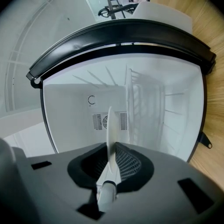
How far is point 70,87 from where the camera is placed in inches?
7.76

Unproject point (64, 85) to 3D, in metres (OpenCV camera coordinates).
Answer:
(-0.148, -0.083, 0.172)

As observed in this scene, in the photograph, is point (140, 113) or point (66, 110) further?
point (140, 113)

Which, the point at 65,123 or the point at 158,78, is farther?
the point at 65,123

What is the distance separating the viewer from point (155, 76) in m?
0.151

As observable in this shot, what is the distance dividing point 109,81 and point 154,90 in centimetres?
20.2

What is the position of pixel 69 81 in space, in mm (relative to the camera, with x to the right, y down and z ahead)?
(-118, -85, 156)

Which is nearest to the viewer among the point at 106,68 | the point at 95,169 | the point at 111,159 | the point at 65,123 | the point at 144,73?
the point at 95,169

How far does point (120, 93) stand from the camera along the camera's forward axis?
0.970ft

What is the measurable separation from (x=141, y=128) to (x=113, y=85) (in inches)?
9.49

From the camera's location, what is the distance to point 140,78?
0.172 m

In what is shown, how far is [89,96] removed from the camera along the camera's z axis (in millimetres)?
321

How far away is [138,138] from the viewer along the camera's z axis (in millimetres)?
319

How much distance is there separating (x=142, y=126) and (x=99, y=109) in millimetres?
230

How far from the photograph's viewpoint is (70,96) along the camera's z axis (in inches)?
9.24

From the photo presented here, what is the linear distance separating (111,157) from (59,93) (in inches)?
9.35

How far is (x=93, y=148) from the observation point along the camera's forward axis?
8.3 centimetres
